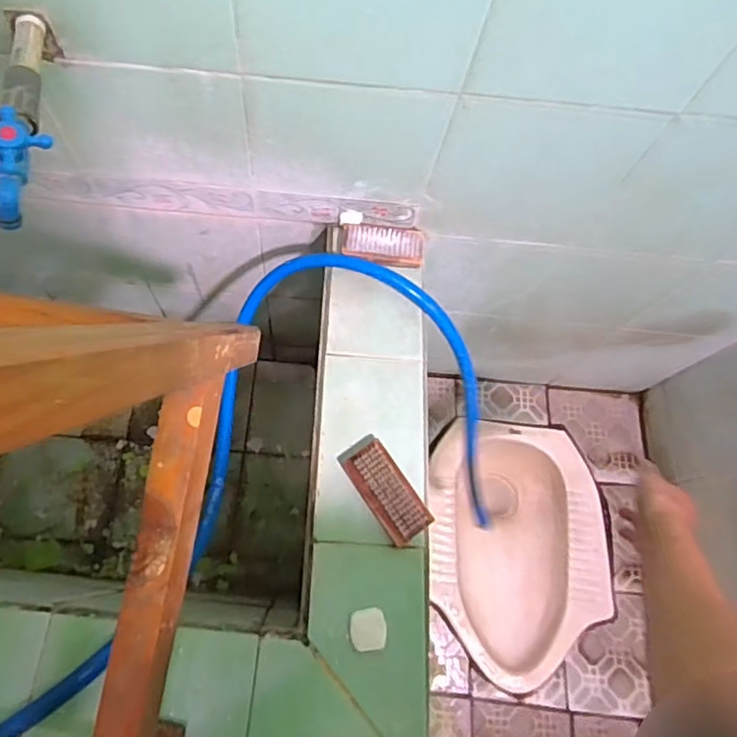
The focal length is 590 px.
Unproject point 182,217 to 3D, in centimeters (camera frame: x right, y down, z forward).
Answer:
(-24.6, -19.9, 74.3)

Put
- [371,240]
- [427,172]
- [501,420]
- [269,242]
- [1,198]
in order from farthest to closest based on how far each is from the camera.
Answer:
[501,420] → [269,242] → [371,240] → [427,172] → [1,198]

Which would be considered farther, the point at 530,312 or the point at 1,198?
the point at 530,312

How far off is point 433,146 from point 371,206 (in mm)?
130

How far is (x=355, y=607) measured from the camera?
0.618 meters

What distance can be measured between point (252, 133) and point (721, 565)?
1.112 meters

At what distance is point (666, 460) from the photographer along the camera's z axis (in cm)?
129.5

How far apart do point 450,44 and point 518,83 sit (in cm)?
7.6

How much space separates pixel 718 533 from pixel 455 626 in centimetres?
50.2

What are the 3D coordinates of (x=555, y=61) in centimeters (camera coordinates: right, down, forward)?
(15.9, -26.3, 48.8)

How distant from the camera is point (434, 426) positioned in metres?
1.316

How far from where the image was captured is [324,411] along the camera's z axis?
0.676 metres

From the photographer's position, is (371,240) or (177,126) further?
(371,240)

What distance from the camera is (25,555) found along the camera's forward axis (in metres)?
1.174

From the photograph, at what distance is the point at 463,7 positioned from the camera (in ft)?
1.441

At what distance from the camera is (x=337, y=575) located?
62.6 centimetres

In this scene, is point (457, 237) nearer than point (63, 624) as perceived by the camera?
No

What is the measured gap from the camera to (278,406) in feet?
4.188

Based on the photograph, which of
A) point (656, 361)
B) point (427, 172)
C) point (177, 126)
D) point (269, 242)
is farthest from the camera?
point (656, 361)

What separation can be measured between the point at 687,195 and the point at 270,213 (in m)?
0.491

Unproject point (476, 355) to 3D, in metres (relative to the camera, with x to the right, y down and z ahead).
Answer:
(0.215, -0.033, 1.235)

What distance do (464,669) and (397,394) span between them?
746mm

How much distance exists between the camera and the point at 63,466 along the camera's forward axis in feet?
3.953
